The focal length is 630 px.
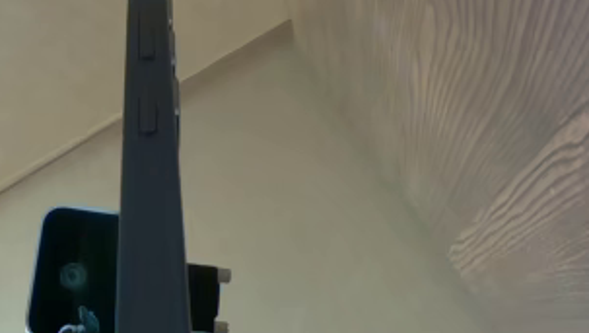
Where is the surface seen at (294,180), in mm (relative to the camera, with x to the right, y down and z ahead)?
(-3, 21, 935)

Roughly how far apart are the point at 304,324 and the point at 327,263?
0.293ft

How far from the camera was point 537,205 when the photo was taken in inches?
18.98

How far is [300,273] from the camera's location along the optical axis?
2.926ft

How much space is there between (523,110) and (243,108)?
60.4cm

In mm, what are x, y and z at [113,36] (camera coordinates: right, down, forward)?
(-211, -153, 726)

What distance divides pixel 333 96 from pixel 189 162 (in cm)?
23.3

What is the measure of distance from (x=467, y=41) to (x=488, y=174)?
0.14 m

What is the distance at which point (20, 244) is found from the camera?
96.0cm

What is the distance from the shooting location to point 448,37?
1.498 feet

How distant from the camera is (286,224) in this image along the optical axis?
0.92 meters

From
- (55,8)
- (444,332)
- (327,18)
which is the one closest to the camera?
(55,8)

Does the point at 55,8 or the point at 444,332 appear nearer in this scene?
the point at 55,8

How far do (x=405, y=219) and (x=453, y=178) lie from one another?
0.28 m

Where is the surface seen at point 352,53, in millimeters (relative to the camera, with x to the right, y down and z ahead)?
(58, -119, 707)

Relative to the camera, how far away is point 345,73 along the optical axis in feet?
2.57

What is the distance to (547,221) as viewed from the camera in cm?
48.4

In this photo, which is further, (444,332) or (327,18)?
(444,332)

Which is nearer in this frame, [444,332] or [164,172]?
[164,172]

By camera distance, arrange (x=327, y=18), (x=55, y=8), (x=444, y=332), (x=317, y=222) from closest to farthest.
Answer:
(x=55, y=8) < (x=327, y=18) < (x=444, y=332) < (x=317, y=222)

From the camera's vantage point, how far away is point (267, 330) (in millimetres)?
872

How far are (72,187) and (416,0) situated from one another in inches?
27.02

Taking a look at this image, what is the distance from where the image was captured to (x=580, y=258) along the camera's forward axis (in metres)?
0.47
